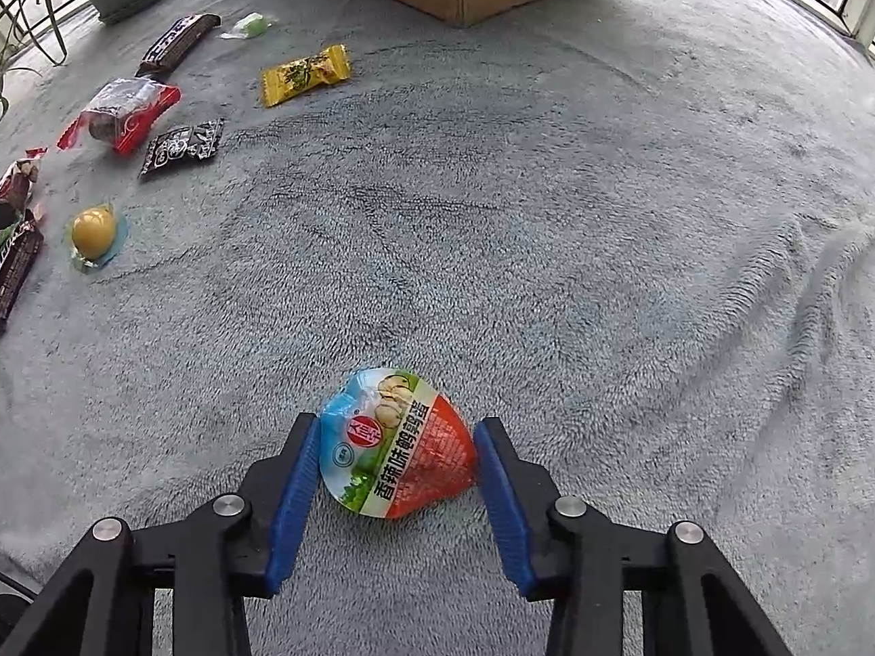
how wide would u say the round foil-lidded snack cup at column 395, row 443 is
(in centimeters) approx. 4.3 cm
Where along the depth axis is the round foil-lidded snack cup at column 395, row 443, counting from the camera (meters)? approx. 0.108 m
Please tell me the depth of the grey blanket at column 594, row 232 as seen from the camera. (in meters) approx. 0.142 m
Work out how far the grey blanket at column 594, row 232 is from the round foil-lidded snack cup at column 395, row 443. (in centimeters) approx. 10.5 cm
